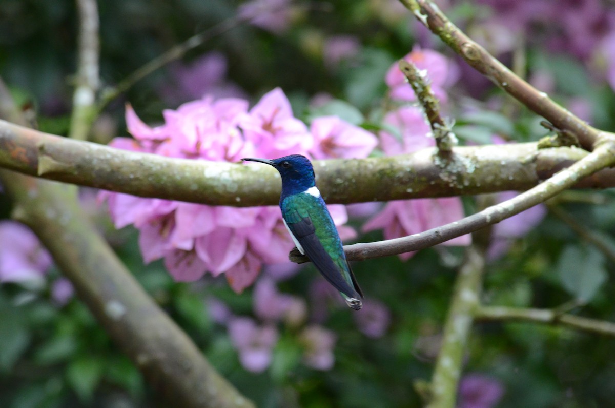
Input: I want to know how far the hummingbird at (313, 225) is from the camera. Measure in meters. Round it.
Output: About 0.48 meters
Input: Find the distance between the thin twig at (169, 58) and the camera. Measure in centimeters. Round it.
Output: About 82 centimeters
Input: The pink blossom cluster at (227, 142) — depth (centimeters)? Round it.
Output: About 63 centimeters
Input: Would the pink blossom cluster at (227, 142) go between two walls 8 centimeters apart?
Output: No
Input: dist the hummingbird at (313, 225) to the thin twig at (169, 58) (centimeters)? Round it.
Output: About 38 centimeters
